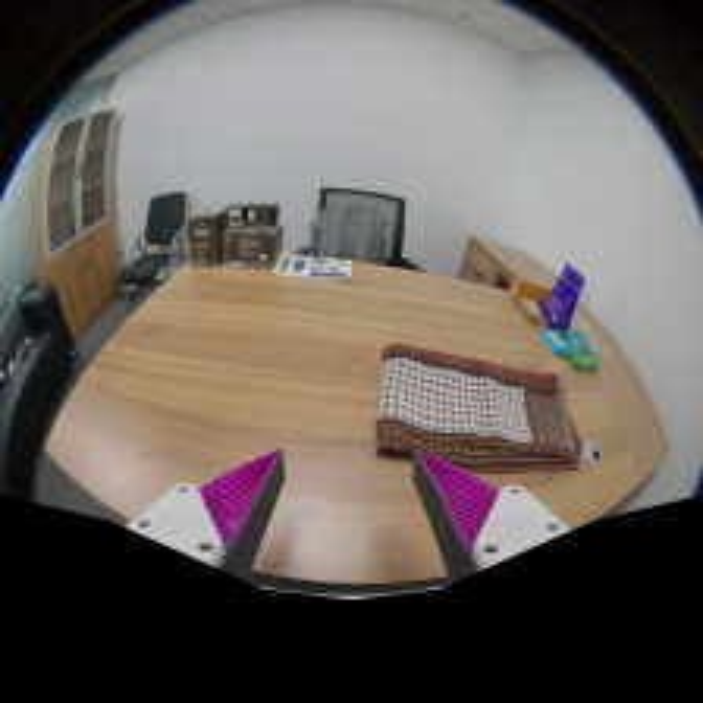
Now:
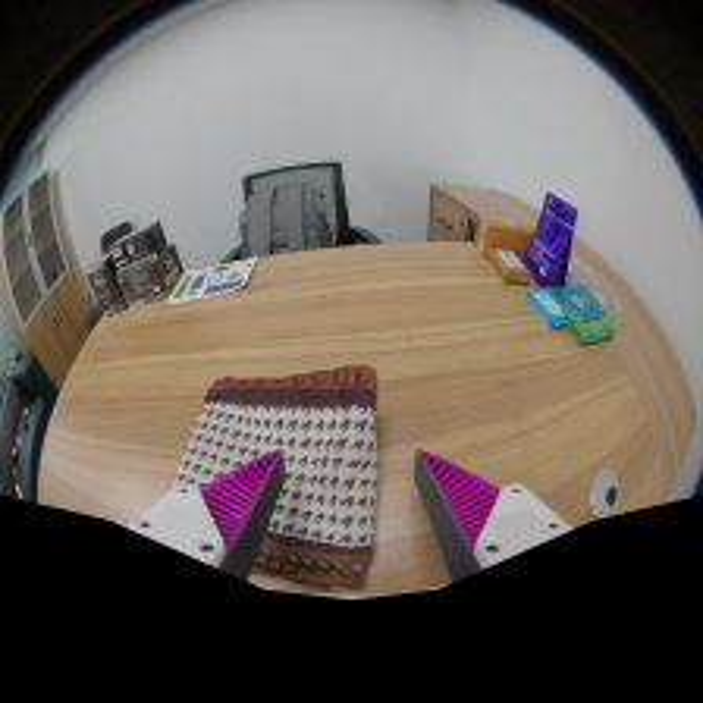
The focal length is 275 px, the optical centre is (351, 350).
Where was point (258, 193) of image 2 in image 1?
[334, 206]
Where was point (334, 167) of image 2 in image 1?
[399, 203]
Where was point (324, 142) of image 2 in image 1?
[387, 175]
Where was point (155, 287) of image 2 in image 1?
[262, 255]
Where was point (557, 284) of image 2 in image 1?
[562, 328]
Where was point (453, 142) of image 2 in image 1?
[494, 201]
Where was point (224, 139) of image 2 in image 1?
[300, 145]
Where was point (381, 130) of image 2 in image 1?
[437, 177]
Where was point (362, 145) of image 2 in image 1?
[418, 187]
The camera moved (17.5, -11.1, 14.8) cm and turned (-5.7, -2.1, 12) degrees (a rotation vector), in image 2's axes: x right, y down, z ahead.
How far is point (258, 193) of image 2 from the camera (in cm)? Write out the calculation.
In image 1: (334, 206)
Lens distortion: too large to triangulate
Depth by eye: about 88.0 cm
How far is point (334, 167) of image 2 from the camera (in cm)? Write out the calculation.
In image 1: (399, 203)
Lens distortion: too large to triangulate
Depth by eye: about 92.8 cm
